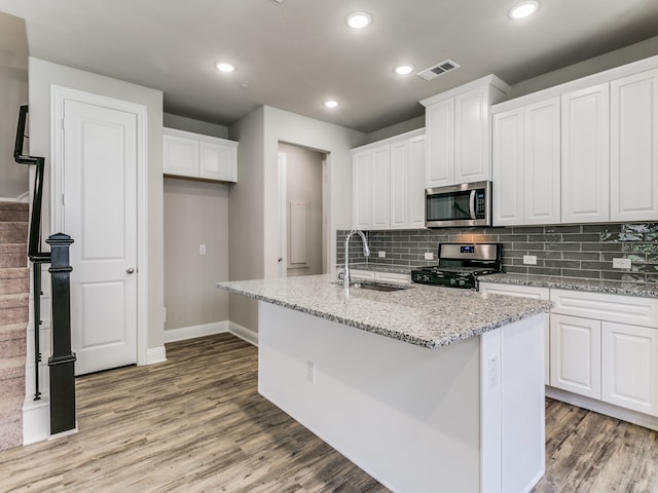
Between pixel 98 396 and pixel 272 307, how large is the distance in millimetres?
1586

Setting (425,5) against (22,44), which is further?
(22,44)

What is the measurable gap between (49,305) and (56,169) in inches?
45.2

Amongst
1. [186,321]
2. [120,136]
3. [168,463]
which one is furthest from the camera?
[186,321]

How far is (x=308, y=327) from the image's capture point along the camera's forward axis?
2221 mm

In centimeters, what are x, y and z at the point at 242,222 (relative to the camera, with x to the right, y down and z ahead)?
(-108, -30, 433)

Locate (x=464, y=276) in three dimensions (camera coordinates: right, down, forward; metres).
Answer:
(1.23, 0.28, 3.17)

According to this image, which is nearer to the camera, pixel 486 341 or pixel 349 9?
pixel 486 341

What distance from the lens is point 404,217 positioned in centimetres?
416

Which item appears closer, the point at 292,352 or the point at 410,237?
the point at 292,352

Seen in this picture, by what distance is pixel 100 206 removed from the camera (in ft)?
10.5

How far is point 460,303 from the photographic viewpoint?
173 centimetres

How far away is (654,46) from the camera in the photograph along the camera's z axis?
2609 millimetres

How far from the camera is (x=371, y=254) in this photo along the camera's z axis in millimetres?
5062

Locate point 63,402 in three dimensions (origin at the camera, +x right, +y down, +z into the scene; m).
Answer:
(-1.68, 0.99, 2.21)

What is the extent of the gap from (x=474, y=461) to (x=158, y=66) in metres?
3.56

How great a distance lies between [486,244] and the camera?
362cm

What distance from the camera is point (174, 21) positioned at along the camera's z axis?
94.3 inches

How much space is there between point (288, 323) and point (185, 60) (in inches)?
91.7

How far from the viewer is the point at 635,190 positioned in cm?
249

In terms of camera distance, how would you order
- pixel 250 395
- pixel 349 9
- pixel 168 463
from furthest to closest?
pixel 250 395, pixel 349 9, pixel 168 463

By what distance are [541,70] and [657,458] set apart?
118 inches

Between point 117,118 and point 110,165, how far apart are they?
0.46 metres
